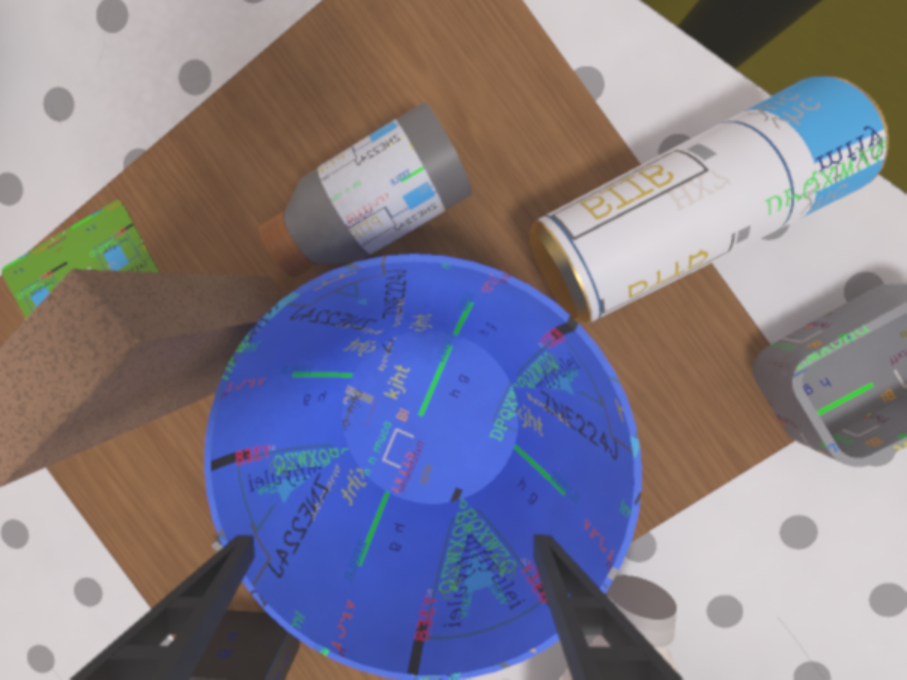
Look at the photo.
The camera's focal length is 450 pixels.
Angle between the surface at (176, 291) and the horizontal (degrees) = 90°
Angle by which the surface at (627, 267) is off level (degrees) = 20°
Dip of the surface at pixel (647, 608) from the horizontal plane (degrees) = 90°
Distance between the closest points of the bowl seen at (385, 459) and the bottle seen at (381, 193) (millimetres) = 23mm
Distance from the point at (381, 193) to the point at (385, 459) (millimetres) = 141mm
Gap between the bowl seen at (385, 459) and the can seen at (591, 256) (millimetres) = 18mm
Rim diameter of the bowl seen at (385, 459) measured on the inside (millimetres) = 161mm
